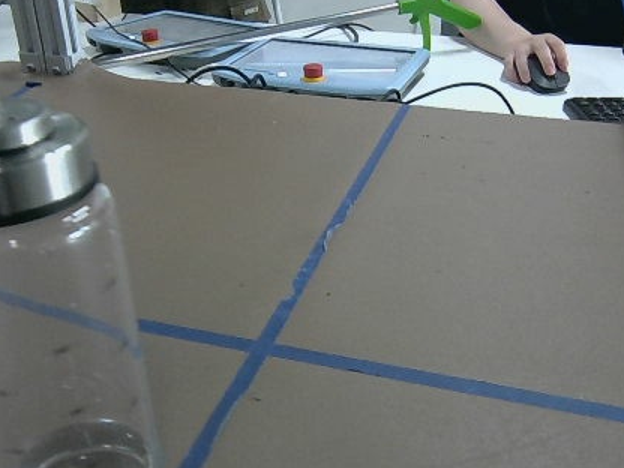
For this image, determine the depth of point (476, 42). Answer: Depth: 49.2 inches.
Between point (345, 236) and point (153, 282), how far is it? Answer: Approximately 5.2 inches.
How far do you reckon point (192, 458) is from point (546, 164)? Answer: roughly 15.7 inches
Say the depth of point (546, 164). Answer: It's about 22.8 inches away.
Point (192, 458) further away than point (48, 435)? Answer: Yes.
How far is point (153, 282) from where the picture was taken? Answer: The camera is 17.0 inches from point (153, 282).
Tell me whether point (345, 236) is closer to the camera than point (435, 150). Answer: Yes.
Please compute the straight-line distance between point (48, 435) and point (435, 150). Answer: Looks like 17.7 inches.
